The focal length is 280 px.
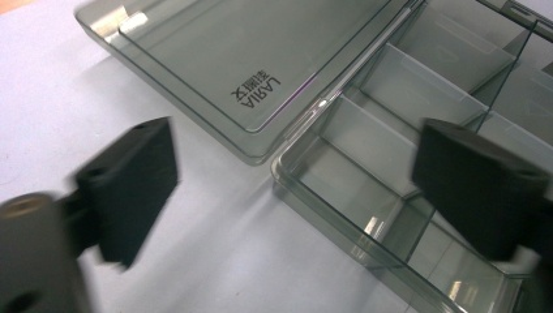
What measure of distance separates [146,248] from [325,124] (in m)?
0.115

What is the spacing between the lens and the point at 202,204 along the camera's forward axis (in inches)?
5.90

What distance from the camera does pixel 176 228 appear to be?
14.3 cm

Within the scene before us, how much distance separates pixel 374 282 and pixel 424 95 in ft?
0.351

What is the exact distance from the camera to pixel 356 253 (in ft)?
0.461

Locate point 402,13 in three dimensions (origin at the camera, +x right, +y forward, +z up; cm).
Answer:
(7.9, 17.8, 9.0)

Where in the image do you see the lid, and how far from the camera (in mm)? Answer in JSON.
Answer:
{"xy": [248, 59], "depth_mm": 195}

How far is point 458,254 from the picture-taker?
5.99 inches

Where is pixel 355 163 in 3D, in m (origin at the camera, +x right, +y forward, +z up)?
(0.047, 0.169, -0.004)

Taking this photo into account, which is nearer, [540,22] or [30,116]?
[30,116]

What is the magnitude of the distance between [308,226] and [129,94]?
0.437ft

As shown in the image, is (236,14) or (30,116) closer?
(30,116)

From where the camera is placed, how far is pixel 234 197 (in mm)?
153

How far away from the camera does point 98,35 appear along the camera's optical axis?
7.40 inches

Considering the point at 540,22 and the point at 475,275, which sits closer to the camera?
the point at 475,275

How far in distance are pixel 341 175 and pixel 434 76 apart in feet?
0.241

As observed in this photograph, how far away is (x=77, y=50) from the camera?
0.183 metres

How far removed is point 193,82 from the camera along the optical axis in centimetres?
18.1
